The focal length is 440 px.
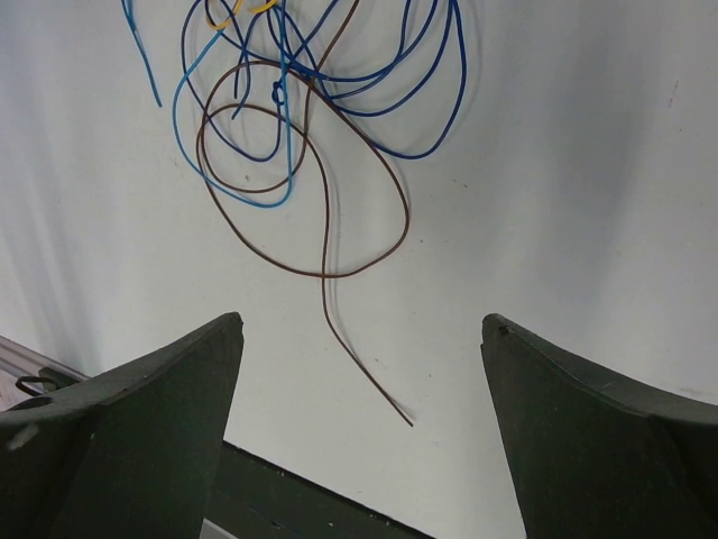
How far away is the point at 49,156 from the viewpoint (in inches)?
15.82

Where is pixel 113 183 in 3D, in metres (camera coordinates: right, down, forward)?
(-0.210, -0.074, 0.365)

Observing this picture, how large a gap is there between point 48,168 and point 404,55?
0.38 metres

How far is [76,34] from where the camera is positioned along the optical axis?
12.89 inches

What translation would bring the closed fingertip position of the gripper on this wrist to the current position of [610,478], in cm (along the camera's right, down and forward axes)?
(4.2, 1.7, -7.8)

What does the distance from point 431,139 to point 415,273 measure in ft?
0.24

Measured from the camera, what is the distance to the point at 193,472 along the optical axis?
0.351ft

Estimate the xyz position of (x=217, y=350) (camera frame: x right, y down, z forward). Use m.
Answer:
(-0.041, 0.022, 0.123)

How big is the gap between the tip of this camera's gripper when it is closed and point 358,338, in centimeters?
13.6

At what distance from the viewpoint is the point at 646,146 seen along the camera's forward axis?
172 millimetres

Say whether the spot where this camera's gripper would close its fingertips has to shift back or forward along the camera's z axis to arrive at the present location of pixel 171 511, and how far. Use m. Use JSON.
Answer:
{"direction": "back", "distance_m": 0.055}

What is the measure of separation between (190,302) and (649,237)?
1.059ft

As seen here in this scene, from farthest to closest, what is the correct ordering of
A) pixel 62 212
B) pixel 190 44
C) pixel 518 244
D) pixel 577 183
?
pixel 62 212, pixel 190 44, pixel 518 244, pixel 577 183

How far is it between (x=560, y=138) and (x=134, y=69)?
0.29 metres

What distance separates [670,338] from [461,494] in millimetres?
163

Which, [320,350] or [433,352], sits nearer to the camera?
[433,352]

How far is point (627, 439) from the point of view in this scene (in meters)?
0.07

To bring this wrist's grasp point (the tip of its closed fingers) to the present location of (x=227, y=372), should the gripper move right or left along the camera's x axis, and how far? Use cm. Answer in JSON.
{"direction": "left", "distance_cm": 4.0}

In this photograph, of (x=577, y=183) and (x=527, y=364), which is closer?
(x=527, y=364)

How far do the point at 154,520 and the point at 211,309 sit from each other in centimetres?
27.7

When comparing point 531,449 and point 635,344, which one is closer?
point 531,449

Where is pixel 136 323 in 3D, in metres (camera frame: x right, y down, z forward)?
(-0.220, 0.050, 0.420)

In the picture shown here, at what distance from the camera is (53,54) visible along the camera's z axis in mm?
350

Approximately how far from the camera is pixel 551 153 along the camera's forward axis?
19.1 centimetres

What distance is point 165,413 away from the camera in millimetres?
92

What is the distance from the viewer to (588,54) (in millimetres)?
172

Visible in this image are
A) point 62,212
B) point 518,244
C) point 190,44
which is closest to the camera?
point 518,244
